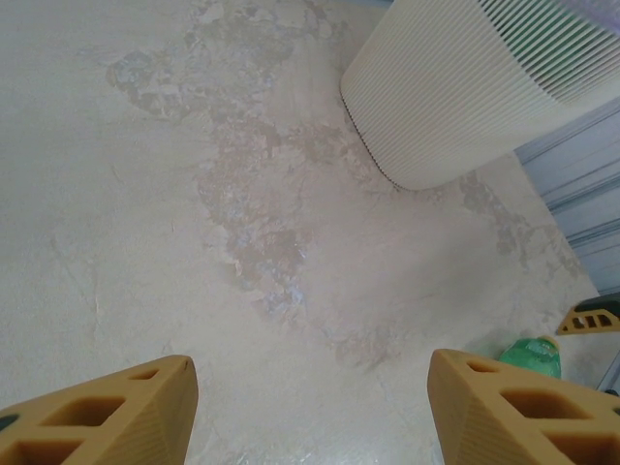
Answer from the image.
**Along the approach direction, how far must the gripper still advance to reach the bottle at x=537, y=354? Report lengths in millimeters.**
252 millimeters

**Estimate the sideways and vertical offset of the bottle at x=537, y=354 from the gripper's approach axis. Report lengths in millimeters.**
right: 259 millimeters, down: 240 millimeters

